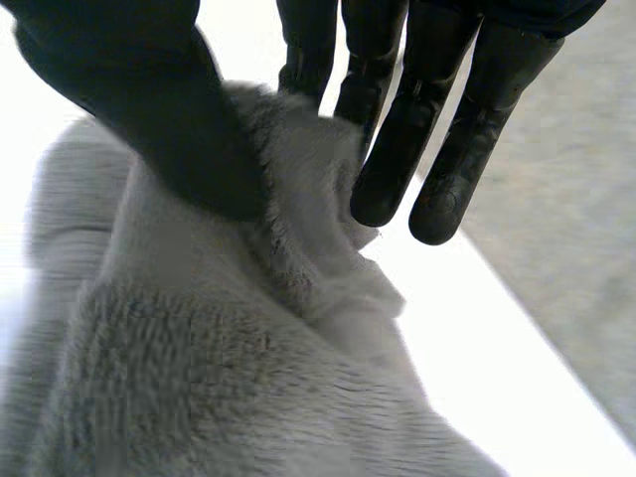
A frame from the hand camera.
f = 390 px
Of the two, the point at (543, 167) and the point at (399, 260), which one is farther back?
The point at (543, 167).
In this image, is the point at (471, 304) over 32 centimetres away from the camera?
Yes.
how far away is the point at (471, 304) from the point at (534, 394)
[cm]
~11.3 centimetres.
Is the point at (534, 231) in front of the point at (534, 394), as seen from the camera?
No.
